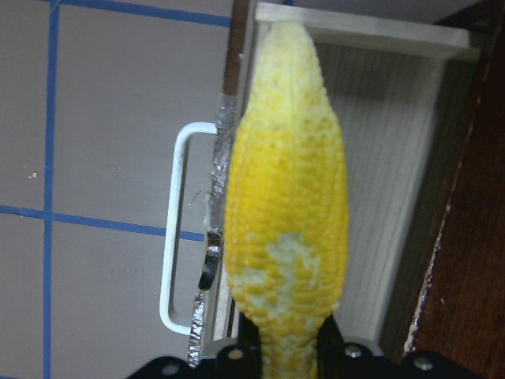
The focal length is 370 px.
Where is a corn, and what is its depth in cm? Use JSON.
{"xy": [284, 229], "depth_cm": 11.9}
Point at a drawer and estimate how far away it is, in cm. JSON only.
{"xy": [387, 197], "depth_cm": 25.5}
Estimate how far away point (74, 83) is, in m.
0.393
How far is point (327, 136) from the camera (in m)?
0.120
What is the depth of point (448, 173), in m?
0.193
